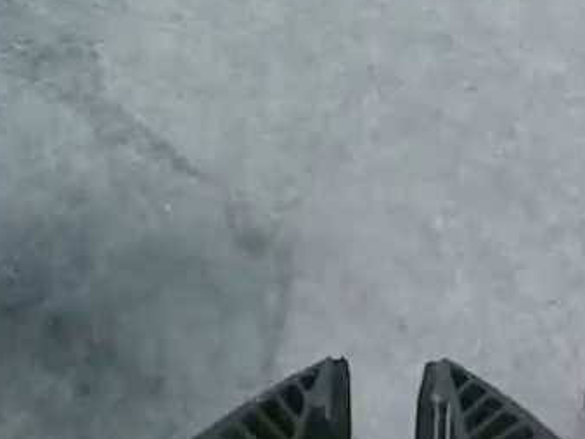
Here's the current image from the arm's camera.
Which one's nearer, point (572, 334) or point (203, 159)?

Point (572, 334)

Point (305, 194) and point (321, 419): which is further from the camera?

Point (305, 194)

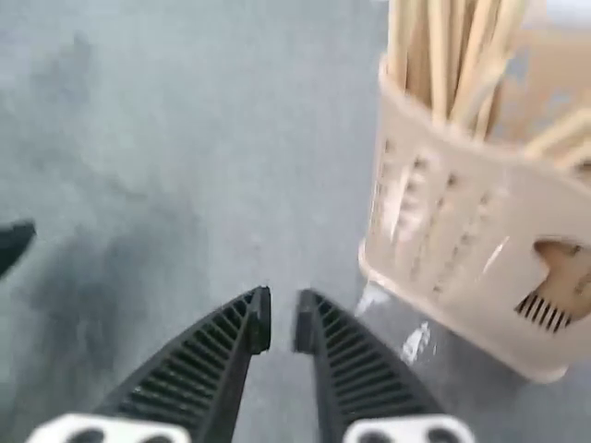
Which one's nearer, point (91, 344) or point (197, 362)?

Point (197, 362)

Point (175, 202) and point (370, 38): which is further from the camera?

Point (370, 38)

